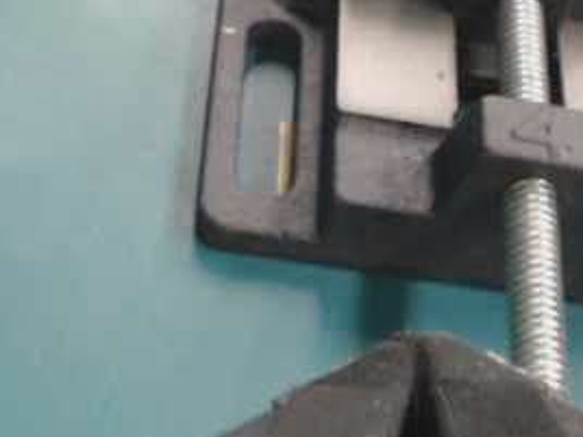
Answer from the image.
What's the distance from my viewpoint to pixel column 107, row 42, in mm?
422 mm
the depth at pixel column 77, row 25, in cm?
42.4 cm
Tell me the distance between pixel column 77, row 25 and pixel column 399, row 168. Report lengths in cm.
11.5 cm
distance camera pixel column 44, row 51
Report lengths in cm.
41.4 cm
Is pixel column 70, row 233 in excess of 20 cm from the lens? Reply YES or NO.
YES
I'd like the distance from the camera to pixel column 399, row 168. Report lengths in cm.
37.1 cm
